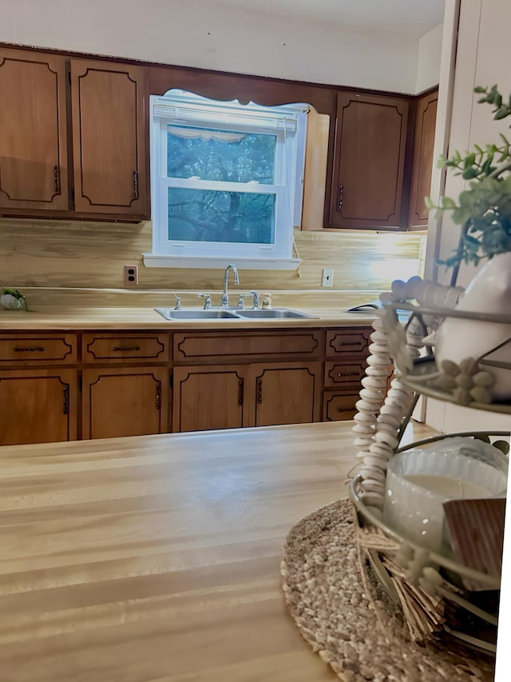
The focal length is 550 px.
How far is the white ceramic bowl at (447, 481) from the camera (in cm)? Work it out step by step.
Opposite edges: (384, 495), (506, 495)
Real size ~ 12.4 cm
Size in the image = 506 - 384 = 122 px
Distance from the camera = focal length * real size / size in the image = 550 * 12.4 / 122 = 55.9 cm
